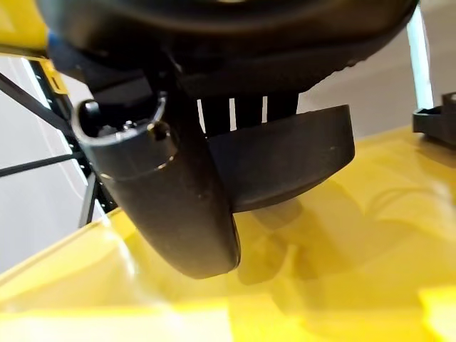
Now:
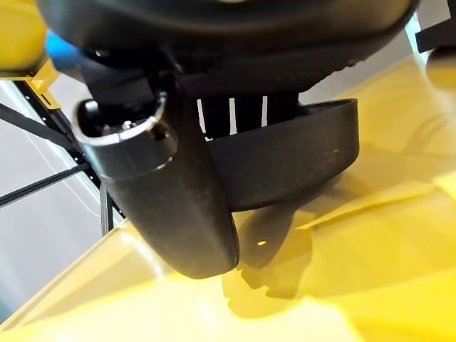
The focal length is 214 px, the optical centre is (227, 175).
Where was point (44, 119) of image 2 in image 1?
[49, 101]
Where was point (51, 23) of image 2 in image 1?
on the gripper
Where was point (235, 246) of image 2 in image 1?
on the gripper
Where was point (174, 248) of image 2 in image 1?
on the gripper
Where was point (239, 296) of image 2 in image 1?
out of view
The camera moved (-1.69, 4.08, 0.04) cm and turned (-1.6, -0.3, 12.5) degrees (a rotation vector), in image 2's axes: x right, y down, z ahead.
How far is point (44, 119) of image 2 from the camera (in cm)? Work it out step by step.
Match in image 1: (49, 101)
Lens distortion: small
Corrected for the turn = (49, 101) rotated by (1.6, 0.3, -12.5) degrees = (37, 135)
Shift in y = 135 - 119 = 16 px
Pixels from centre = 135 - 175 = -40 px
Depth = (focal length × move down - pixels from centre × move ahead) / shift = (214 × 4.08 - (-40) × 0.04) / 16 = (873.12 - (-1.6)) / 16 = 874.72 / 16 = 54.7 cm
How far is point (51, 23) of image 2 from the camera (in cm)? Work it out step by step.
Match in image 1: it moves with the camera, so can't triangulate
Depth by eye ≈ 4.6 cm
